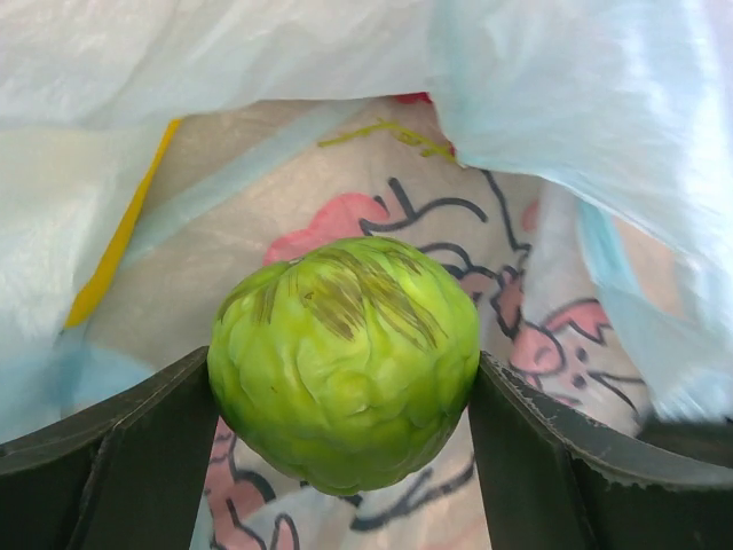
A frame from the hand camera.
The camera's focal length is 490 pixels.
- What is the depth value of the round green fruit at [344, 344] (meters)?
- 0.107 metres
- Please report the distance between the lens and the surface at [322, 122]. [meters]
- 0.226 metres
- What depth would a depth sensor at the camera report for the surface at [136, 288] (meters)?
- 0.208 metres
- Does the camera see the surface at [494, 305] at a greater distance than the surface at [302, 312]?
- yes
